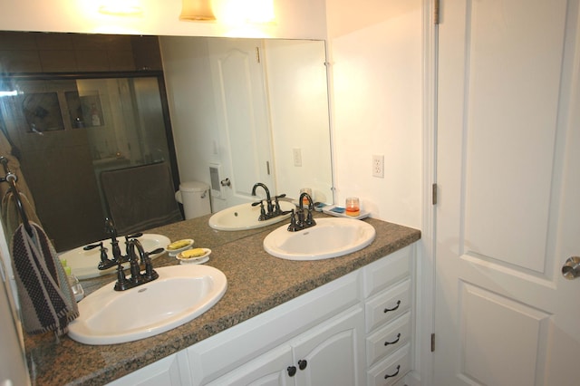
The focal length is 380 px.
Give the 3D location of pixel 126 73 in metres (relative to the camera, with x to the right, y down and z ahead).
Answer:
(-0.66, -0.48, 1.53)

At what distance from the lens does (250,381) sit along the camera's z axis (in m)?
1.32

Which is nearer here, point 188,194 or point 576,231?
point 576,231

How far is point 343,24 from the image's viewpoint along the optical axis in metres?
1.94

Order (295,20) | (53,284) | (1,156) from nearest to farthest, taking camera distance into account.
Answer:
(53,284) → (1,156) → (295,20)

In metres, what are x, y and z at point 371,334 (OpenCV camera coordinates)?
(0.38, 0.66, 1.75)

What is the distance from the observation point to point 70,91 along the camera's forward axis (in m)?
1.40

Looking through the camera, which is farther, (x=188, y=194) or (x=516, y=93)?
(x=188, y=194)

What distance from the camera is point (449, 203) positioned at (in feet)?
5.52

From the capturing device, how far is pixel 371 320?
1727mm

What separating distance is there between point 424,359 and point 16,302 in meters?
1.83

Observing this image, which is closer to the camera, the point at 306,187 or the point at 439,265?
the point at 439,265

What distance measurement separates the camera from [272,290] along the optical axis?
1355mm

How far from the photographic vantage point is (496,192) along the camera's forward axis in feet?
4.97

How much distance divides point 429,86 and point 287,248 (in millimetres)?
958

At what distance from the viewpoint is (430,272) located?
1837mm

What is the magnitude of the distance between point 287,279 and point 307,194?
0.70 m

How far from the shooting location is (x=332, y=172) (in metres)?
2.23

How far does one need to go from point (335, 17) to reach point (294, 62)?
1.01 ft

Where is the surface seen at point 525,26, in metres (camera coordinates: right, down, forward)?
(0.82, -0.58, 1.32)

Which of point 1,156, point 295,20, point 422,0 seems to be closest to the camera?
point 1,156

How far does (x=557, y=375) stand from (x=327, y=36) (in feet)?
6.11

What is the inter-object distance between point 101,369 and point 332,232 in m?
1.24
